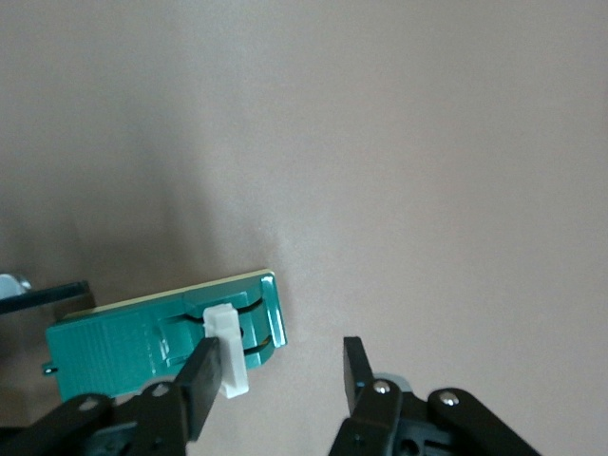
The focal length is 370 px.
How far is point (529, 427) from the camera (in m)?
0.29
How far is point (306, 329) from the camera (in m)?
0.24
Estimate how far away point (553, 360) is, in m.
0.29
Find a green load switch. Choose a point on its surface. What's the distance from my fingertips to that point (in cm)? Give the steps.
Where the fingertips would meet: pixel (282, 363), depth ≈ 16.4 cm
Green load switch: pixel (110, 349), depth ≈ 18.6 cm
Ahead = object depth - fingertip depth = 18.6 - 16.4 = 2.2 cm
Right of the fingertips ≈ -8.9 cm
Down from the fingertips ≈ 0.1 cm
Total distance = sqrt(ahead^2 + right^2 + down^2) = sqrt(2.2^2 + (-8.9)^2 + 0.1^2) = 9.2 cm
